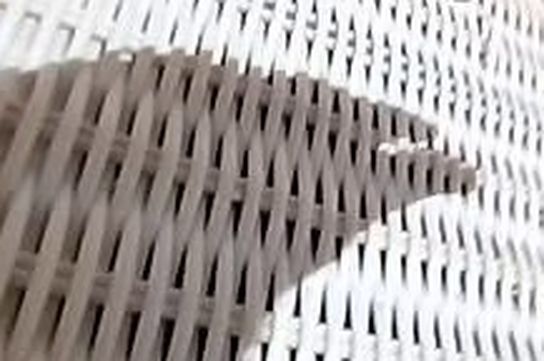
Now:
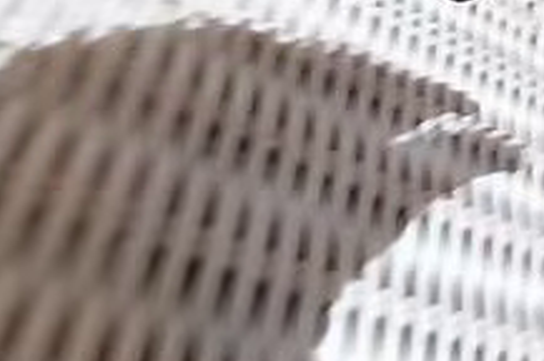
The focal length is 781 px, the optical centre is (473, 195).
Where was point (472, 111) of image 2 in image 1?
[425, 135]
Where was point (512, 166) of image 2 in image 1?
[465, 189]
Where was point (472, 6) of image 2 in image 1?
[424, 25]
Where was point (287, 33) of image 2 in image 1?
[244, 74]
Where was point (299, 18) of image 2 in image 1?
[255, 56]
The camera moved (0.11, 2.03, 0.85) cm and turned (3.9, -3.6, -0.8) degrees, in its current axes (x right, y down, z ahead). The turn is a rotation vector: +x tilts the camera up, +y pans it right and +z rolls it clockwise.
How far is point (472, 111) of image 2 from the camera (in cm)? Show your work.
In image 1: (425, 135)
Lens distortion: small
Corrected for the turn = (425, 135) rotated by (-3.9, 3.6, 0.8) degrees = (475, 188)
Shift in y = 188 − 111 = 77 px
Pixels from centre = 188 − 195 = -7 px
Depth = (focal length × move down − pixels from centre × move ahead) ÷ shift = (781 × 2.03 − (-7) × 0.85) ÷ 77 = (1585.43 − (-5.95)) ÷ 77 = 1591.38 ÷ 77 = 20.7 cm
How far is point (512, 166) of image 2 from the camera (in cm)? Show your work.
In image 1: (465, 189)
Lens distortion: small
Corrected for the turn = (465, 189) rotated by (-3.9, 3.6, 0.8) degrees = (514, 242)
Shift in y = 242 − 166 = 76 px
Pixels from centre = 242 − 195 = 47 px
Depth = (focal length × move down − pixels from centre × move ahead) ÷ shift = (781 × 2.03 − 47 × 0.85) ÷ 76 = (1585.43 − 39.95) ÷ 76 = 1545.48 ÷ 76 = 20.3 cm
